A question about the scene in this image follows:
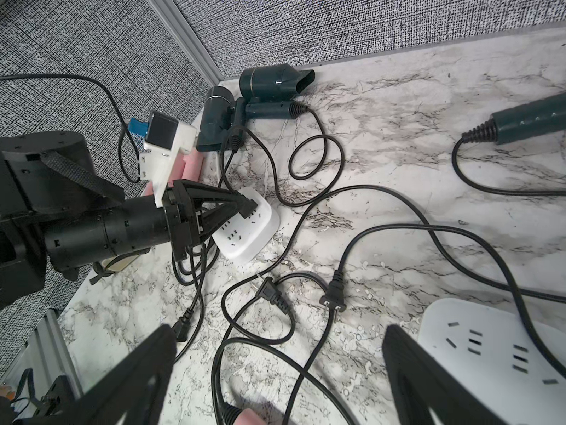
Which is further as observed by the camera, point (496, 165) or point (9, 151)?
point (496, 165)

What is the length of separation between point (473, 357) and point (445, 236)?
0.367ft

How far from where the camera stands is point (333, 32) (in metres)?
0.492

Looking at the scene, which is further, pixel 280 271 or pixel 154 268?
pixel 154 268

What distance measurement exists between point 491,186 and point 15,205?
455 mm

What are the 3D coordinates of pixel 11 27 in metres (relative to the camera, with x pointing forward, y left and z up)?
(0.442, 0.526, 0.334)

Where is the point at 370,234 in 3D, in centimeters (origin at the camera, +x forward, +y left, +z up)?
(29.7, -10.8, -2.5)

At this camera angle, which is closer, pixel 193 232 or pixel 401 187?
pixel 193 232

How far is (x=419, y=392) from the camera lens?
0.265 feet

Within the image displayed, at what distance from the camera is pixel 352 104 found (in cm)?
41.8

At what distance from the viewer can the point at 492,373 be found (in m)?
0.177

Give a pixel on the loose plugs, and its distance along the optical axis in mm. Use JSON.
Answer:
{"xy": [333, 296], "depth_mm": 263}

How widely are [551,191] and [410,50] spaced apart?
317mm

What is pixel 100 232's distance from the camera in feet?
0.751

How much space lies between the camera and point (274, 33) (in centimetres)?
56.2

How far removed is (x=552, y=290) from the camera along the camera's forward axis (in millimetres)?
204

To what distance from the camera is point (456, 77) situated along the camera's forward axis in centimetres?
34.6

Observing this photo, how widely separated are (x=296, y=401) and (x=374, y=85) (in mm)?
448
